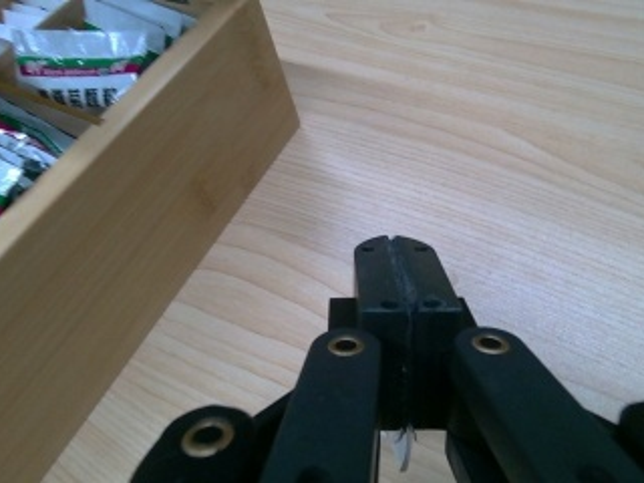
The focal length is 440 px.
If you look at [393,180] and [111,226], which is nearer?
[111,226]

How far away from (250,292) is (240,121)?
7.5 centimetres

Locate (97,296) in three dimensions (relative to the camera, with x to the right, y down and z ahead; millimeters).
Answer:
(-80, 20, 162)

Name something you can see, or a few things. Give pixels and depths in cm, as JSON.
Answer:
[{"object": "box wall", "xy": [99, 262], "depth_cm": 15.8}]

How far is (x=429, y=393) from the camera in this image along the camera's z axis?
79mm

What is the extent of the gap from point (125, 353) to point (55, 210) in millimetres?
72

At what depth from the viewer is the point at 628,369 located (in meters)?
0.145

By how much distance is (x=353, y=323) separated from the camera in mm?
91

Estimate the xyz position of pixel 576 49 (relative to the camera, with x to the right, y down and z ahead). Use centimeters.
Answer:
(13.7, -10.4, 22.5)

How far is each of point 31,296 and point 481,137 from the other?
0.192 meters

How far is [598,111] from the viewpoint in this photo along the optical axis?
202 mm

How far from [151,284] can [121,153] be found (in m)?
0.057

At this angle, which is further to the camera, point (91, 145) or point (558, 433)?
point (91, 145)

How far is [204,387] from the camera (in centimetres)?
17.5

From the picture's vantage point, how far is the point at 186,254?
19.4cm

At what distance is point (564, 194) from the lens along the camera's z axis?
0.183 metres

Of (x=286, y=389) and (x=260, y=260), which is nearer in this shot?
(x=286, y=389)

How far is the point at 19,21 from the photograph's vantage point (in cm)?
22.3
